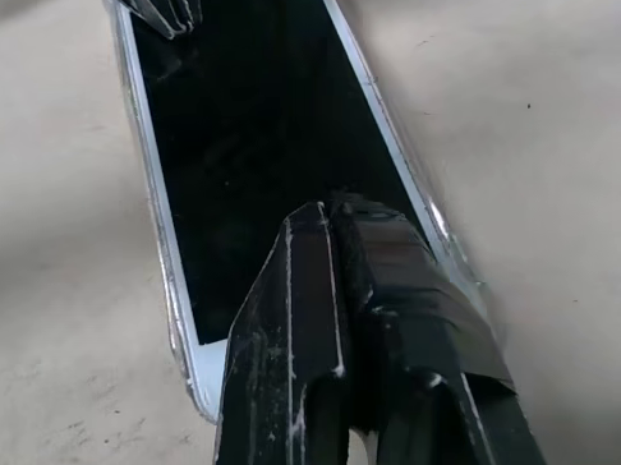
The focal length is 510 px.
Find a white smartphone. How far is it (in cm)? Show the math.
Position in the image: (258, 116)
Edge pixels: (150, 207), (384, 109)
Span in the image = √((384 - 150)² + (207 - 109)²) = 254 px
True span ≈ 5.5 cm
Distance from the camera = focal length × true span / span in the image = 510 × 5.5 / 254 = 11.0 cm
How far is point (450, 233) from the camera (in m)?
0.099
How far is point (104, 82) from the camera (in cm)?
12.0
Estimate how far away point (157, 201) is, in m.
0.107
